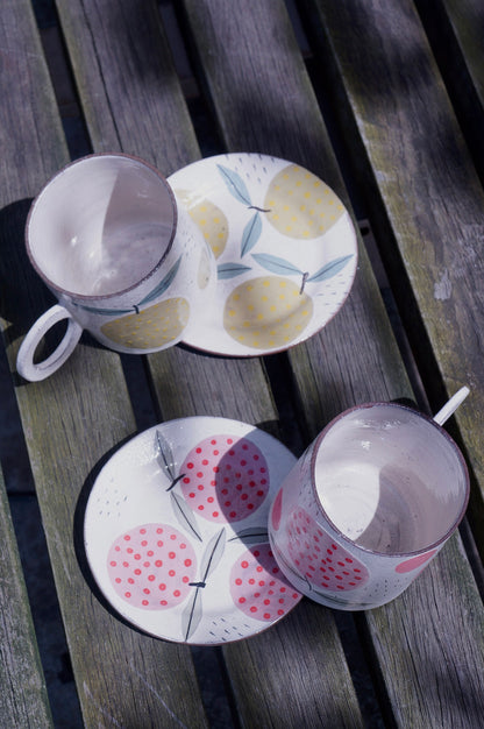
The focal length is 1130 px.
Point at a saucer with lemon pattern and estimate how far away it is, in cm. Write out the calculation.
Position in the image: (268, 250)
Endpoints: (247, 153), (284, 348)
Span in pixels = √((284 - 247)² + (348 - 153)²) = 198 px
Actual span ≈ 12.0 cm
Distance from the camera = focal length · actual span / span in pixels = 1130 · 12.0 / 198 = 68.5 cm
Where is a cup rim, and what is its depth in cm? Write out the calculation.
Position in the image: (433, 425)
Endpoints: (337, 415), (445, 542)
Span in pixels = √((445 - 337)² + (542 - 415)²) = 167 px
Actual span ≈ 8.1 cm
Distance from the camera = focal length · actual span / span in pixels = 1130 · 8.1 / 167 = 54.8 cm
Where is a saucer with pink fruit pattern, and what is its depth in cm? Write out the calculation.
Position in the image: (191, 530)
Endpoints: (189, 418), (193, 642)
Span in pixels = √((193 - 189)² + (642 - 418)²) = 224 px
Actual span ≈ 12.7 cm
Distance from the camera = focal length · actual span / span in pixels = 1130 · 12.7 / 224 = 64.1 cm
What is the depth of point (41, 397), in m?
0.681
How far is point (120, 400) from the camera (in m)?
0.683
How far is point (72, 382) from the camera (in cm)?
68.3
